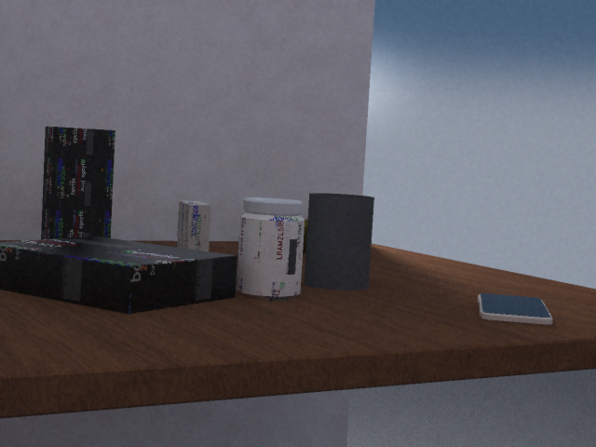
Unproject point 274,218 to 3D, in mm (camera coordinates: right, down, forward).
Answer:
(-25, -5, 1056)

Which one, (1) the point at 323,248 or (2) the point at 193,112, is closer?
(1) the point at 323,248

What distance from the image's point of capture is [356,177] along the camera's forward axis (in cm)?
182.8

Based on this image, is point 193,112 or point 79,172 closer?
point 79,172

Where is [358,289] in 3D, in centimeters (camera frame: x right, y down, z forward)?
(7.1, 7.8, 118.7)

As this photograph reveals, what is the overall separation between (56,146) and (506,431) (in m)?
2.663

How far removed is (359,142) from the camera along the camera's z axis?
1825 mm

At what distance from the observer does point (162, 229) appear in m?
1.650

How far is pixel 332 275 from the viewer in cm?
117.7

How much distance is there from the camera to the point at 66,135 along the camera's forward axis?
51.97 inches

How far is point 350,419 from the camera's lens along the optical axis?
3.642 metres

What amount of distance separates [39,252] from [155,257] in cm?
11.4

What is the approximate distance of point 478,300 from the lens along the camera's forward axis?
1.151 m

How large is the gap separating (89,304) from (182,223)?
1.307 feet

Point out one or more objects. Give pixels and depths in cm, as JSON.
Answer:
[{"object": "mug", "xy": [338, 241], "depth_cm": 117.4}, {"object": "jar", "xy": [270, 249], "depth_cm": 105.6}]

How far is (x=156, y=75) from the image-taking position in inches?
63.75

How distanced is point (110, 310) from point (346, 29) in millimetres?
977

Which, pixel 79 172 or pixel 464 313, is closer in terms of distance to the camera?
pixel 464 313
